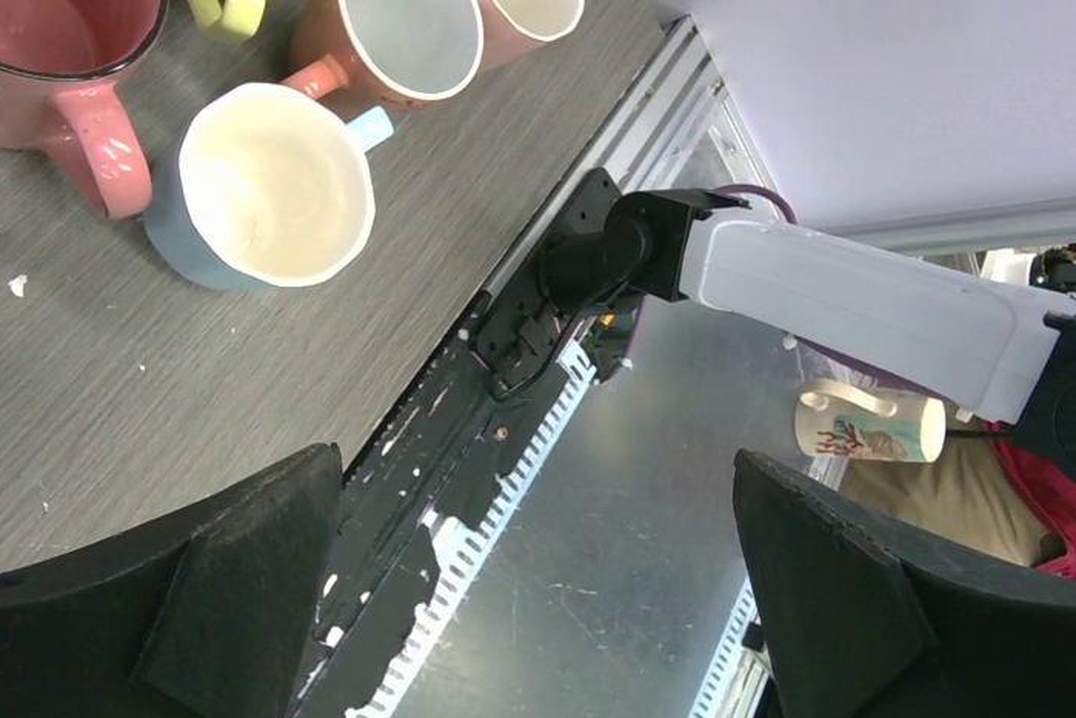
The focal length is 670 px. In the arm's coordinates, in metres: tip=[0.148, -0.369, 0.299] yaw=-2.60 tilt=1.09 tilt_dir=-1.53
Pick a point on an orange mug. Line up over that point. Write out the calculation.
Orange mug: at (425, 42)
Spot straight below the gripper: (188, 413)
Offset right in the image ~ 0.091 m
Offset up in the image ~ 0.200 m
Image right, in the arm's axes = (cos(yaw), sin(yaw)) = (cos(-2.60), sin(-2.60)) = (-0.857, -0.516)
Image up, in the arm's axes = (-sin(yaw), cos(yaw)) = (0.516, -0.857)
Move = offset right * image right + offset up * image up = 0.091 * (-0.857, -0.516) + 0.200 * (0.516, -0.857) = (0.025, -0.218) m
New position = tip + move = (0.148, -0.369) + (0.025, -0.218) = (0.173, -0.587) m
Length of the move = sqrt(0.025**2 + (-0.218)**2) = 0.219 m
Lined up already (within 0.02 m)? 0.219 >= 0.02, so no
